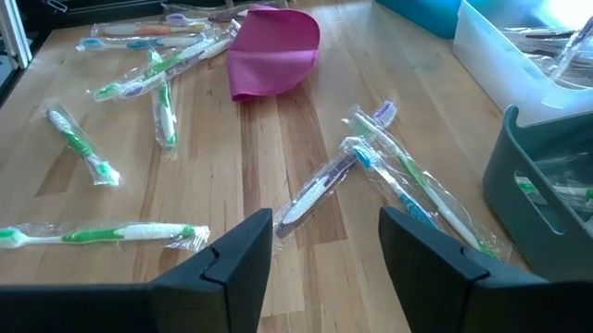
1. What advance is still needed to bring the fingertips level with the blue-bristled toothbrush at (367, 156), in inches?
I'd say 6.7 inches.
2. Compute the x-y correction (tool frame, no approach) needed to point the gripper at the grey bin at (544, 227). (Unit: inches)
Correction is 5.9 inches to the right and 2.0 inches down.
3. Ignoring left-right and up-down, how far ahead of the fingers along the gripper's axis is the grey bin, in inches?
That'd be 2.9 inches.
4. Tell me if the blue-bristled toothbrush at (367, 156) is further right than the fingers.
yes
